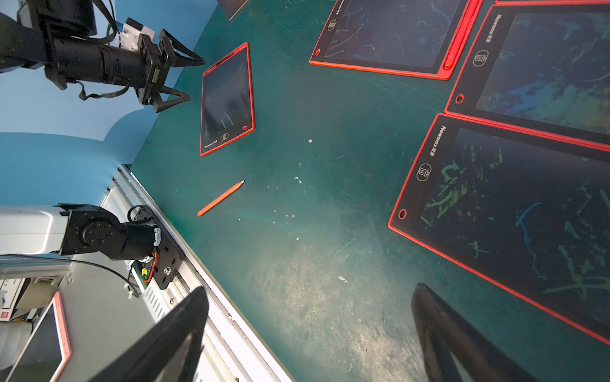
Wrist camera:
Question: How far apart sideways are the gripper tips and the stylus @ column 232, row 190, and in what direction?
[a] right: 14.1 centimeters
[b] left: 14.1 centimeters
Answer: [b] left: 14.1 centimeters

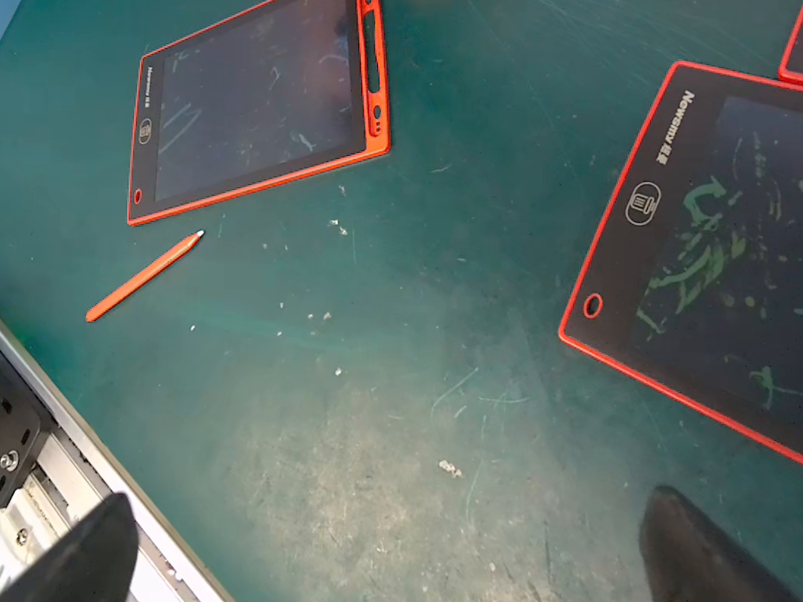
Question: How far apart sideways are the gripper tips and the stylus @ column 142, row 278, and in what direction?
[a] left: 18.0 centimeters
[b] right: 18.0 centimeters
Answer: [a] left: 18.0 centimeters

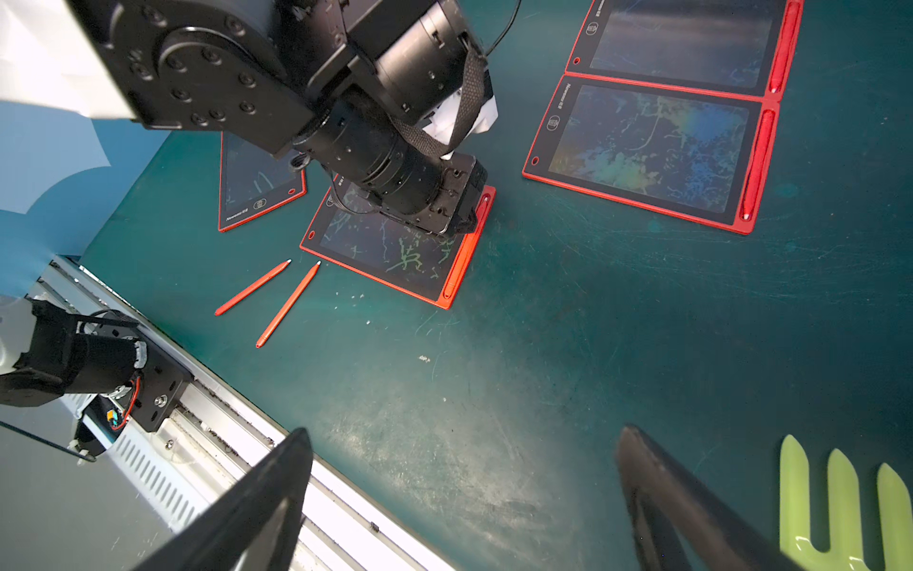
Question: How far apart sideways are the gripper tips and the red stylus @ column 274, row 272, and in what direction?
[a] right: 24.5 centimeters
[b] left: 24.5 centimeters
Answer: [b] left: 24.5 centimeters

